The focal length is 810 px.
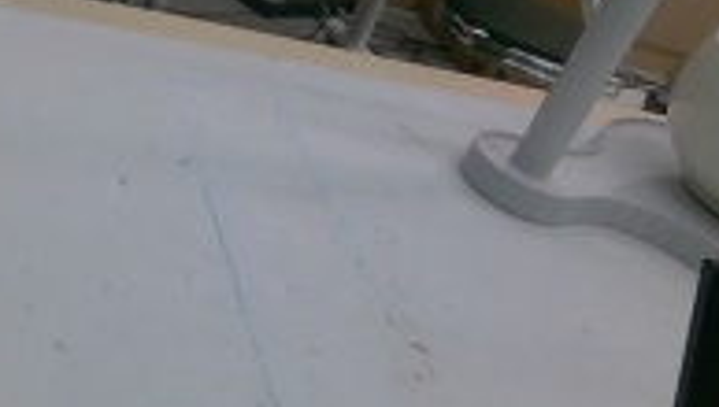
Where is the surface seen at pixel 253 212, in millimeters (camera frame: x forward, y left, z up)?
(308, 41, -4)

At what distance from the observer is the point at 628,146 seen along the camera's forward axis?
1.556 feet

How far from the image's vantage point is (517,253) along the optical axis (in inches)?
14.17

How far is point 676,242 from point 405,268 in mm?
163

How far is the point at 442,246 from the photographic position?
13.44 inches

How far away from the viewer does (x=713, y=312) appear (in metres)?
0.10

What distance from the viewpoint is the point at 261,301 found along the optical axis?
0.27m

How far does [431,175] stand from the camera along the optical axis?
1.282 feet

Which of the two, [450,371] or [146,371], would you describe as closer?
[146,371]

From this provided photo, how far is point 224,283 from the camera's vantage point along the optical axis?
266mm

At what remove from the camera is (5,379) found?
0.648 ft

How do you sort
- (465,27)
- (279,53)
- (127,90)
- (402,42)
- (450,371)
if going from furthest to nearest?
(402,42) → (465,27) → (279,53) → (127,90) → (450,371)

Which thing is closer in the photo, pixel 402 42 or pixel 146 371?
pixel 146 371

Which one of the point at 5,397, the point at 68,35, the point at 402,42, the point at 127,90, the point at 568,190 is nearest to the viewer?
the point at 5,397

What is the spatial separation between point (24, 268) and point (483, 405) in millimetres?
153

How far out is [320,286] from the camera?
0.28 meters

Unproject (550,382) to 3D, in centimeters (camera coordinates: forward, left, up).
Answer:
(29.3, -6.5, -6.3)

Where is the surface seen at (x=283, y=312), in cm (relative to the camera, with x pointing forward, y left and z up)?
(26.6, 2.6, -3.6)

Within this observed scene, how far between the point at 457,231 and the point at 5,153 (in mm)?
189

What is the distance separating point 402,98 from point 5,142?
0.23m

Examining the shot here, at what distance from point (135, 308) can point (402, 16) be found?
2602 mm

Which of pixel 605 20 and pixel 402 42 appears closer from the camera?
pixel 605 20

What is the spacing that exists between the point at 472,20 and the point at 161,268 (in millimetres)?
1186
